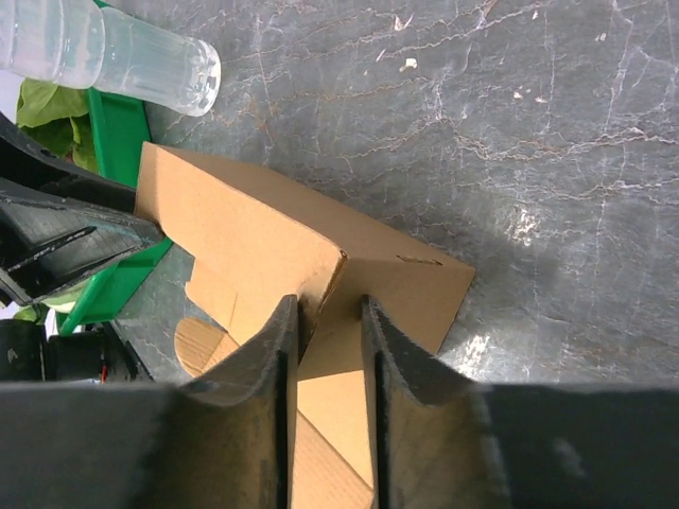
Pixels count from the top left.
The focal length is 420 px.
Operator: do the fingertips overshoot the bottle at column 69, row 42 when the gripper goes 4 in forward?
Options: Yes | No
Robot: No
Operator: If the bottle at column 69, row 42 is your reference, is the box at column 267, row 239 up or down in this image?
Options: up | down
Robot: down
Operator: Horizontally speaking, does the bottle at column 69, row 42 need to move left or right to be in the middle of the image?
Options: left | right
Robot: right
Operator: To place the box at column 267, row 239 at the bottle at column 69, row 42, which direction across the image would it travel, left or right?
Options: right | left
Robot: left
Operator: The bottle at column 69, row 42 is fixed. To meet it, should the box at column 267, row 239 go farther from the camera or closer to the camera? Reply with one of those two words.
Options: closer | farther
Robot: farther
